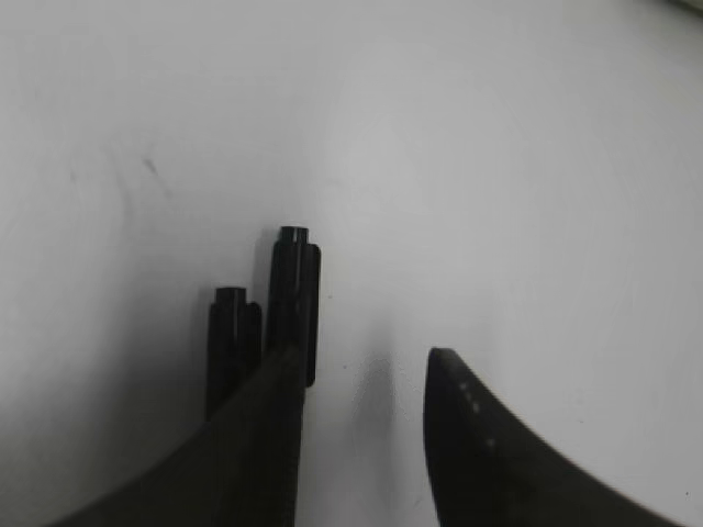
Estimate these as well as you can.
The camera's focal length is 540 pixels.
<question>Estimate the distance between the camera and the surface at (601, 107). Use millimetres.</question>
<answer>That's 211 mm.</answer>
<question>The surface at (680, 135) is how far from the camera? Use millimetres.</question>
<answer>Depth: 231 mm.</answer>
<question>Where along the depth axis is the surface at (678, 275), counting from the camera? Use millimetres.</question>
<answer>About 226 mm.</answer>
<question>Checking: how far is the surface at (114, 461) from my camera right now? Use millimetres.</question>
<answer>129 mm, roughly.</answer>
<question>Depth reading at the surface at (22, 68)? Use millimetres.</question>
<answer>Approximately 125 mm.</answer>
